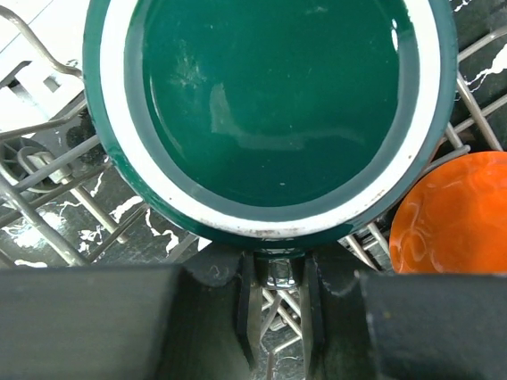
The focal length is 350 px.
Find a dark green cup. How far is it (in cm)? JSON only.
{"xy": [269, 86], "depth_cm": 8.4}
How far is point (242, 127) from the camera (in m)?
0.085
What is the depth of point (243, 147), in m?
0.085
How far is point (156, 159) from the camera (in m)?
0.079
